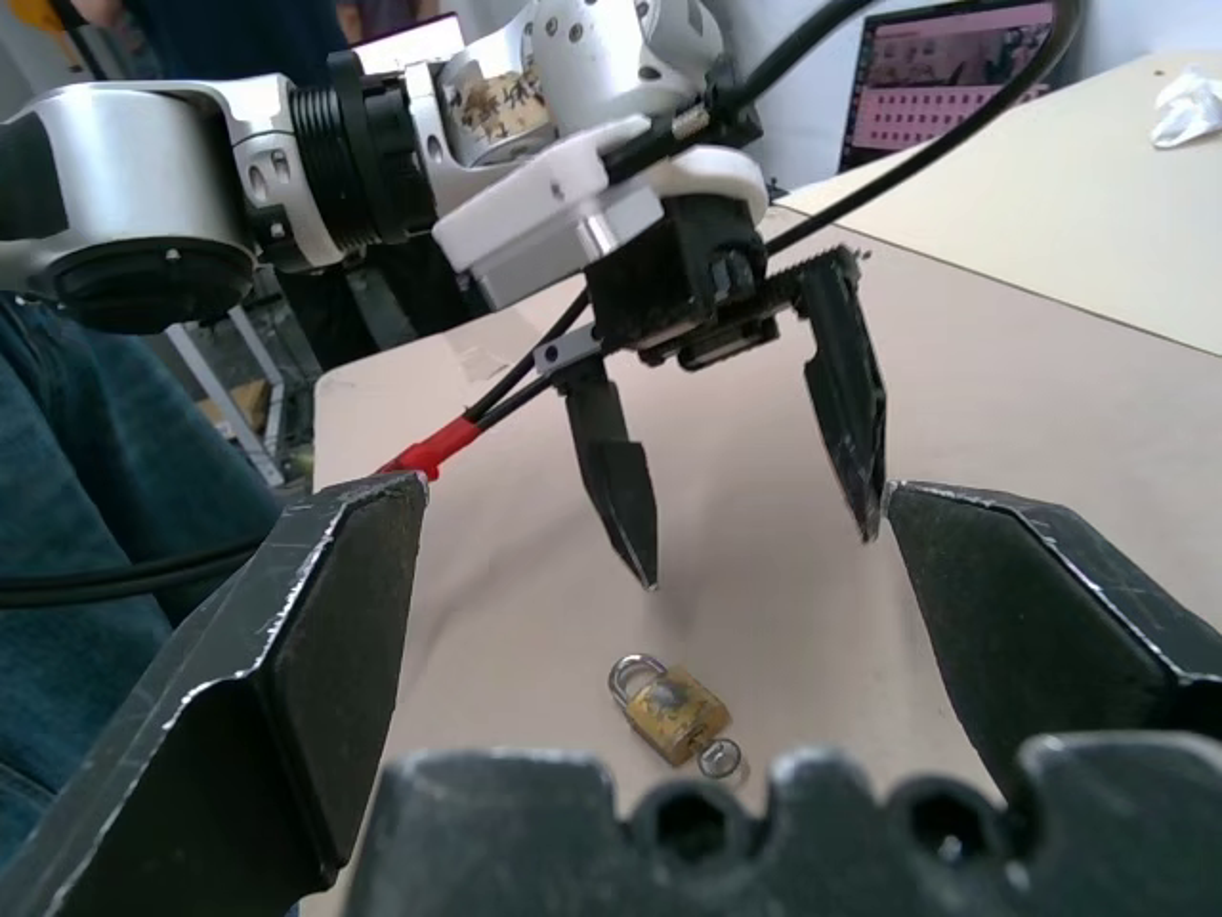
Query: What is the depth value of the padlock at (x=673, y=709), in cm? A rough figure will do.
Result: about 22 cm
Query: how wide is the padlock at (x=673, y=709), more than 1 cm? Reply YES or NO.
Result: YES
